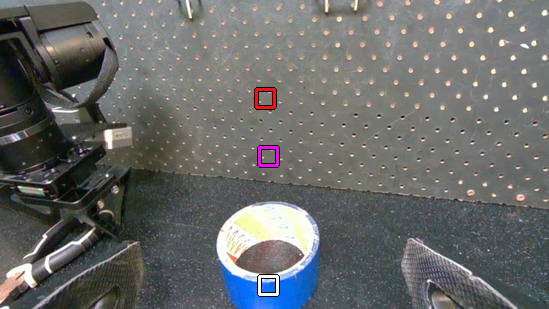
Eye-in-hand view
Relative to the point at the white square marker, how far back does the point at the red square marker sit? 13.9 cm
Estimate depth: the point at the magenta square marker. 38.2 cm
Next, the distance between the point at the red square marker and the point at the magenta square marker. 7.8 cm
